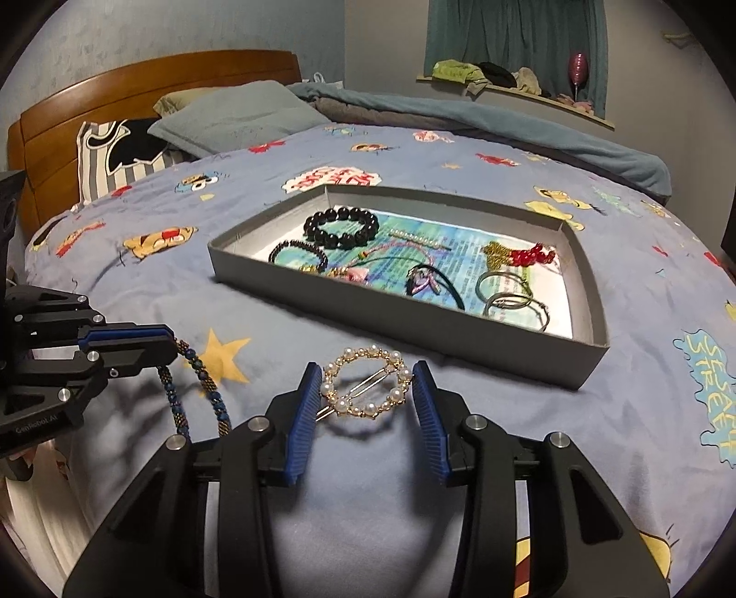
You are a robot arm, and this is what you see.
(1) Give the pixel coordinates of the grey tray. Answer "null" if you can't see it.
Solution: (414, 317)
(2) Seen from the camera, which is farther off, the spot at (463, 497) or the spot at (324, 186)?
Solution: The spot at (324, 186).
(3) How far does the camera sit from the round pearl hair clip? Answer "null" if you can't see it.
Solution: 11.4 centimetres.
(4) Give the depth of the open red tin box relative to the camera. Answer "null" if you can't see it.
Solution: null
